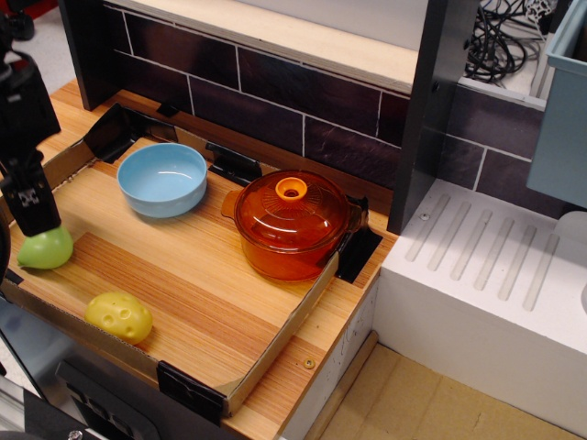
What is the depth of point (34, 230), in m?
0.399
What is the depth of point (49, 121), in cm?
38.2
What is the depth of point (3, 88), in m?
0.357
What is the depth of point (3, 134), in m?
0.371
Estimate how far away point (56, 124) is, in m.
0.386
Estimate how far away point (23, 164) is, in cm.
35.4
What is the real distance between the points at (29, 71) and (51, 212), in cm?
9.5
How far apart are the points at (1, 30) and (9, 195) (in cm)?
10.5
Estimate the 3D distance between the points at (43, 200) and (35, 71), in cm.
8.5
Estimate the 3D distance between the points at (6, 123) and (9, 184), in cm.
4.2
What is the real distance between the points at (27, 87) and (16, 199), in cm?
7.4
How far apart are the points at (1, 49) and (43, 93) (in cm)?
3.5
